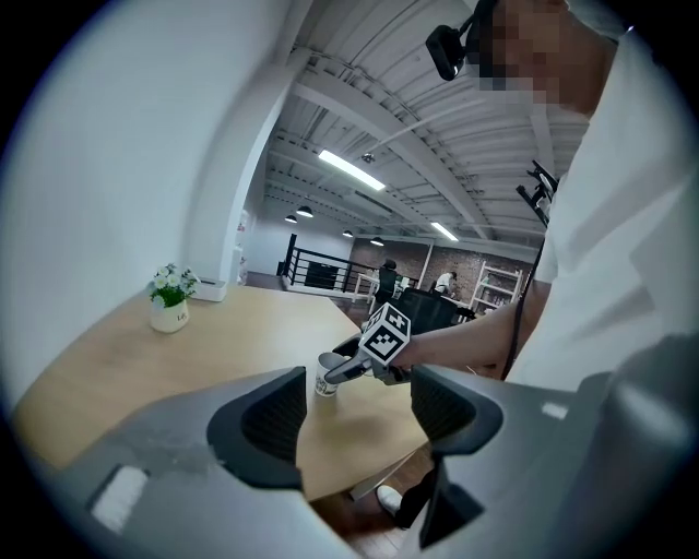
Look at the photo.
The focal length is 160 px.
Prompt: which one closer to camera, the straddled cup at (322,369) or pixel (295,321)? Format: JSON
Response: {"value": "straddled cup at (322,369)"}

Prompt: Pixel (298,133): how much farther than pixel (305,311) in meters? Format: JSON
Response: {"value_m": 1.44}

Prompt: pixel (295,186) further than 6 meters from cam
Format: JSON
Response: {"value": false}

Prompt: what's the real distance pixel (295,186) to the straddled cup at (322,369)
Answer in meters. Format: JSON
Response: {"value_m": 5.06}

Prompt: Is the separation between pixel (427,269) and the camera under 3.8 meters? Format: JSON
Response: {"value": false}

